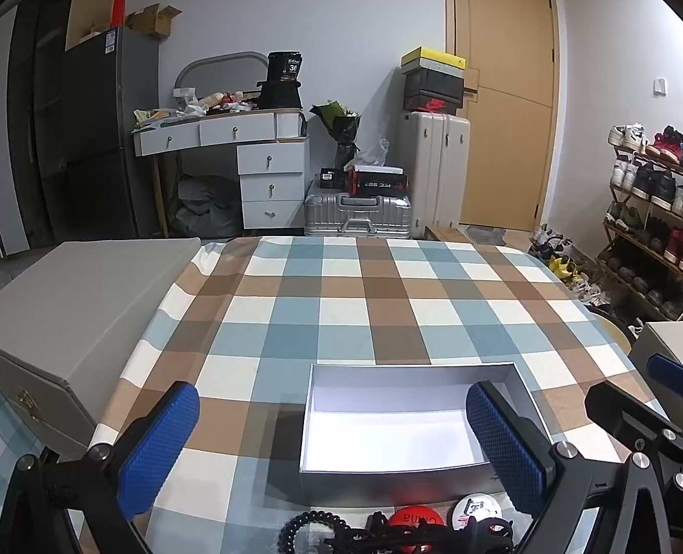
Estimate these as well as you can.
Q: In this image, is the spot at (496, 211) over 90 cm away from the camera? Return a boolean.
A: true
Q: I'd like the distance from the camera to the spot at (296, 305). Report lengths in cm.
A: 42.2 cm or so.
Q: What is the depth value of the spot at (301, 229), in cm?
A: The depth is 163.0 cm.
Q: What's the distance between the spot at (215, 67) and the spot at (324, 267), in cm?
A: The distance is about 177.3 cm.
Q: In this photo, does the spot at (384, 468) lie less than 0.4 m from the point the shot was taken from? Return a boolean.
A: true
